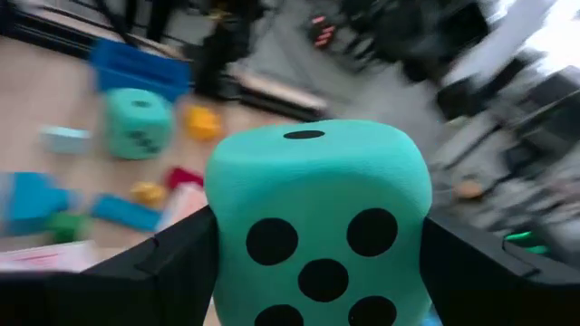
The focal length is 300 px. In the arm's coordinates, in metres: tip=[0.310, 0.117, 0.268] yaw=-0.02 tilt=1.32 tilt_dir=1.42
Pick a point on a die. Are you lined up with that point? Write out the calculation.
Die: at (316, 217)
Spot straight below the gripper: (319, 213)
Error right in the picture ≈ -0.009 m
Error up in the picture ≈ -0.017 m
Picture right, in the arm's axes = (cos(yaw), sin(yaw)) = (cos(-0.02), sin(-0.02)) = (1.000, -0.020)
Picture up, in the arm's axes = (-sin(yaw), cos(yaw)) = (0.020, 1.000)
Move = error right * picture right + error up * picture up = -0.009 * (1.000, -0.020) + (-0.017) * (0.020, 1.000) = (-0.009, -0.017) m
Goal = tip + move = (0.310, 0.117) + (-0.009, -0.017) = (0.301, 0.100) m
Distance to move = sqrt((-0.009)^2 + (-0.017)^2) = 0.019 m
Lined up (within 0.02 m)? 0.019 < 0.02, so yes
